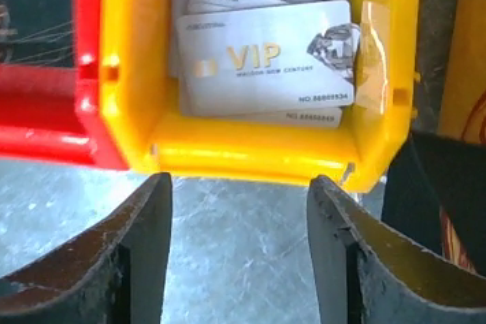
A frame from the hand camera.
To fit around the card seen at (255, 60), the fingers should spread five centimetres.
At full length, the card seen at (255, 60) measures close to nine centimetres.
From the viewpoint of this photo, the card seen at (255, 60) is twenty-seven centimetres away.
